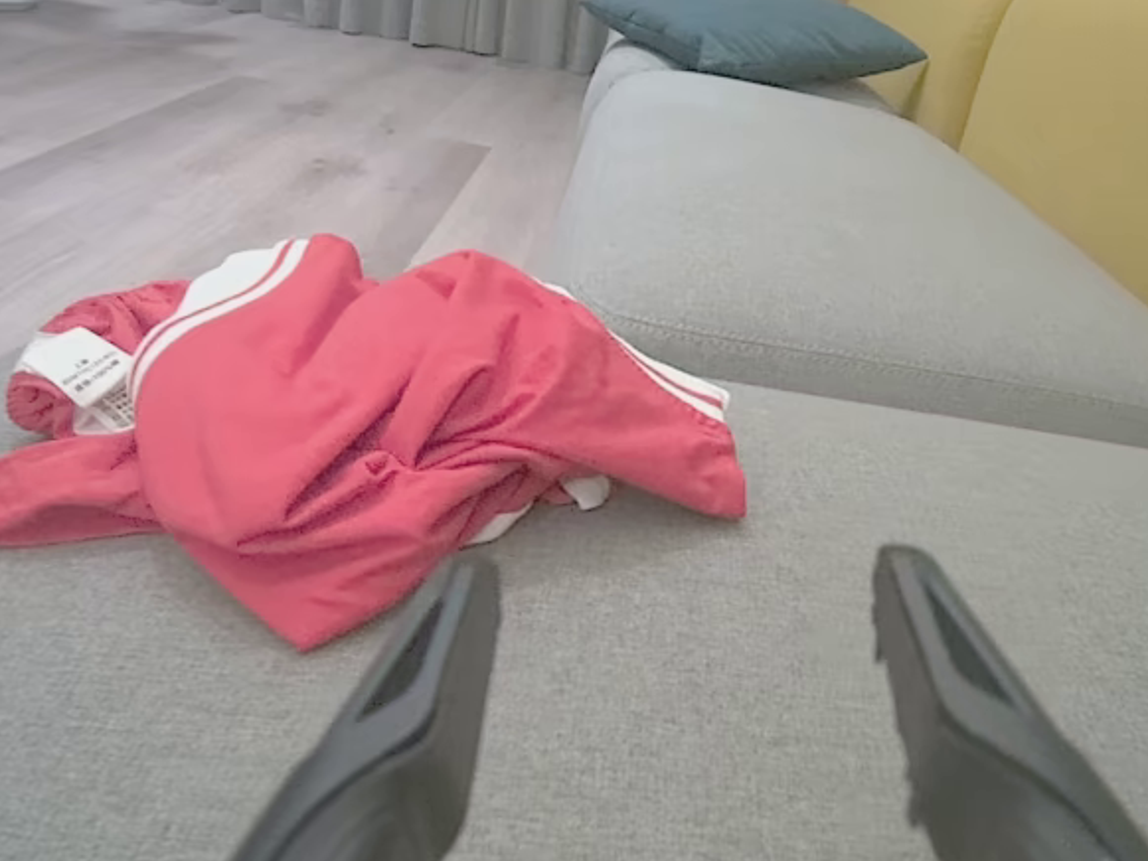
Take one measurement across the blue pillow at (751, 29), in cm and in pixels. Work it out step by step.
True span: about 54.5 cm
Edges: (604, 21), (906, 39)
Span in pixels = sqrt((906 - 604)^2 + (39 - 21)^2) = 303 px
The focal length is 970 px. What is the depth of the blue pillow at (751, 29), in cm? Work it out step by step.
Distance = focal length * true span / span in pixels = 970 * 54.5 / 303 = 174.5 cm
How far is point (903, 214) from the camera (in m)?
0.908
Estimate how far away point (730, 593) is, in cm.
32.4
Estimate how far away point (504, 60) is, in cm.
346.7
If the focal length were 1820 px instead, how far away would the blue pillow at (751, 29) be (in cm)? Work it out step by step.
Distance = focal length * true span / span in pixels = 1820 * 54.5 / 303 = 327.4 cm
